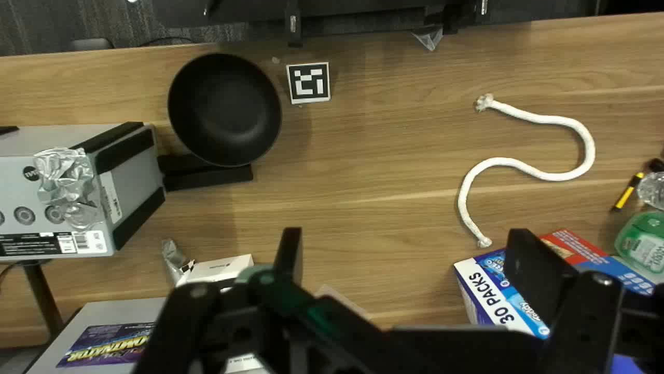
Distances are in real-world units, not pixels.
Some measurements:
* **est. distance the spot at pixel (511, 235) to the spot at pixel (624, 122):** 70.8 cm
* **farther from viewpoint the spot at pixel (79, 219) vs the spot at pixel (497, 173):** the spot at pixel (497, 173)
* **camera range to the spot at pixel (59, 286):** 74.3 cm
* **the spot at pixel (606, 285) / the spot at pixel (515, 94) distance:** 61.8 cm
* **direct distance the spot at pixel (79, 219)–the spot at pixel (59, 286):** 38.4 cm
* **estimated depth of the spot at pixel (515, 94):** 65.3 cm
